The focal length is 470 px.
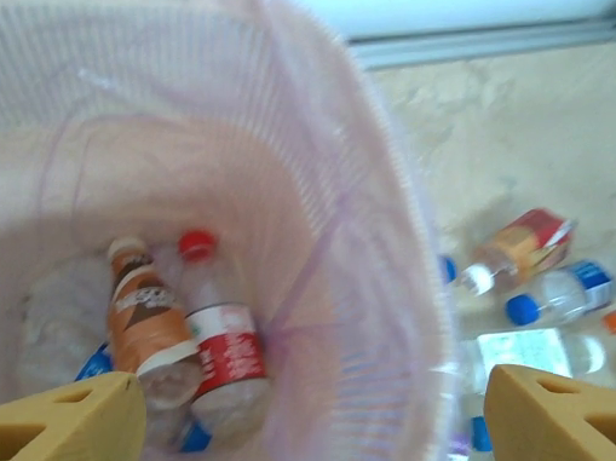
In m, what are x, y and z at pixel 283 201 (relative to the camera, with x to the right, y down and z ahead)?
(-0.015, -0.018, 0.292)

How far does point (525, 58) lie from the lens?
2.307ft

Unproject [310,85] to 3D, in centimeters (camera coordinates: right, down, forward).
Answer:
(0.1, -6.8, 22.0)

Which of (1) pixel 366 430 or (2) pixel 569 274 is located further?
(2) pixel 569 274

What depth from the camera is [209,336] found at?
373 mm

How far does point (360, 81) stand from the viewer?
208mm

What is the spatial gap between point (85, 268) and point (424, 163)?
0.397 meters

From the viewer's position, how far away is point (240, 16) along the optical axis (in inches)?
8.56

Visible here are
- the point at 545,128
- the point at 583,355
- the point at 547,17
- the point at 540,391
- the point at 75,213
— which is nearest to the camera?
the point at 540,391

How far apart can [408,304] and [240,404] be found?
0.218 metres

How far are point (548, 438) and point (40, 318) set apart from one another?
17.06 inches

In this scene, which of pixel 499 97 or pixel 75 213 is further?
pixel 499 97

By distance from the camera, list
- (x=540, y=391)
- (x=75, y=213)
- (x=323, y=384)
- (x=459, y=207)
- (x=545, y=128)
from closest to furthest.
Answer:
(x=540, y=391) → (x=323, y=384) → (x=75, y=213) → (x=459, y=207) → (x=545, y=128)

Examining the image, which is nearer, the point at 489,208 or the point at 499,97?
the point at 489,208

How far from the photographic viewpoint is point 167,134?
30.7cm

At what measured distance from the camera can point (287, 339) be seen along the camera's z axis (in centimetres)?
35.1

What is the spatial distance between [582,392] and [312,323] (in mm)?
227

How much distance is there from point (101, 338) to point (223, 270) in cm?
12.2

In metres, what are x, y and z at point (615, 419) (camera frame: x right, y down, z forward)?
(0.046, 0.028, 0.071)

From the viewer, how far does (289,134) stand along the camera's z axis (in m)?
0.250

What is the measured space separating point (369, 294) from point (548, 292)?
365 mm

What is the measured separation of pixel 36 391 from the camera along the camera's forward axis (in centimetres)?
38.3

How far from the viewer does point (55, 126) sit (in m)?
0.264
